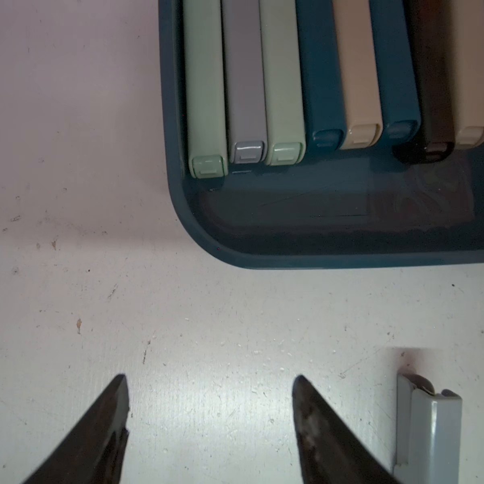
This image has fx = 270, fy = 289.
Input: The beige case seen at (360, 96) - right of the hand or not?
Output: yep
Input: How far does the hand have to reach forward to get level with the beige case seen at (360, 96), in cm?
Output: 16.1 cm
